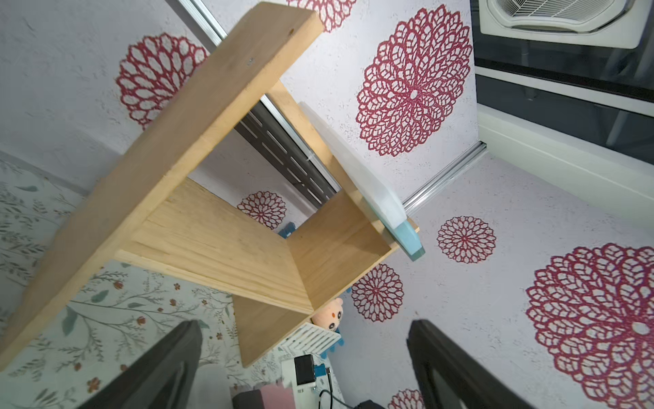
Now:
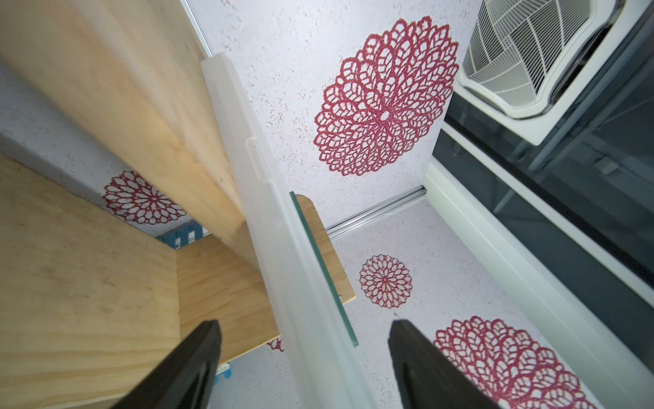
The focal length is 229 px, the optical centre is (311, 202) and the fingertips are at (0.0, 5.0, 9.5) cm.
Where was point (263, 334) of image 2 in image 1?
[359, 268]
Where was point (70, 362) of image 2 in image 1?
[261, 280]
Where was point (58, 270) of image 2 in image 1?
[242, 240]
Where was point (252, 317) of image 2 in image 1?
[348, 261]
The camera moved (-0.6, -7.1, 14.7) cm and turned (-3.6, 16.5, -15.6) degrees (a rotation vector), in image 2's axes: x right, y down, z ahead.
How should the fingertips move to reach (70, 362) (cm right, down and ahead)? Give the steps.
In image 1: (261, 280)
Lens distortion: small
Without the rotation = (261, 280) rotated by (3.6, -16.5, 15.6) degrees = (167, 246)
Disparity in y = 246 - 362 = -116 px
Pixels from centre = 246 - 202 = 44 px
Depth = (focal length * move down - pixels from centre * move ahead) / disparity = (229 * (-7.1) - 44 * 14.7) / (-116) = (-1625.9 - 646.8) / (-116) = -2272.7 / (-116) = 19.6 cm
Right of the camera ≈ -20.7 cm
Down from the camera ≈ 12.9 cm
Offset = (right, down, depth) - fingertips = (-20.7, 12.9, 19.6) - (0.0, 5.0, 9.5) = (-20.7, 7.9, 10.1) cm
Would closing now pinch that exact spot? no
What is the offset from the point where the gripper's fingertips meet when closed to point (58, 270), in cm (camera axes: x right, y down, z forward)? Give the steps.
In image 1: (242, 240)
Lens distortion: small
Without the rotation = (242, 240) rotated by (3.6, -16.5, 15.6) degrees = (155, 197)
Disparity in x = 155 - 58 = 97 px
Pixels from centre = 155 - 311 = -156 px
Depth = (focal length * move right - pixels from centre * move ahead) / disparity = (229 * (-0.6) - (-156) * 14.7) / 97 = (-137.4 - (-2293.2)) / 97 = 2155.8 / 97 = 22.2 cm
Right of the camera ≈ -24.6 cm
Down from the camera ≈ 6.2 cm
Offset = (right, down, depth) - fingertips = (-24.6, 6.2, 22.2) - (0.0, 5.0, 9.5) = (-24.6, 1.2, 12.7) cm
Would closing now pinch that exact spot? no
